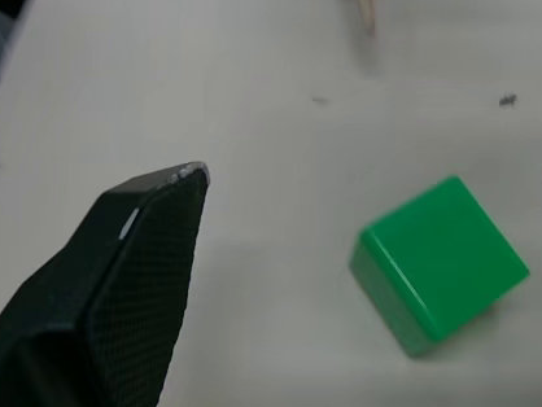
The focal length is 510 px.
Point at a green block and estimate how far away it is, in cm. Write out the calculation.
Pixel: (432, 262)
Opposite edges: (393, 212), (472, 318)
Size in the image = √((472 − 393)² + (318 − 212)²) = 132 px
Physical size ≈ 2.7 cm
Distance from the camera = focal length × physical size / size in the image = 510 × 2.7 / 132 = 10.4 cm
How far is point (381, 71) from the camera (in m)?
0.171
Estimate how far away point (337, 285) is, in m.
0.129
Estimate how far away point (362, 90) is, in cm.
16.7
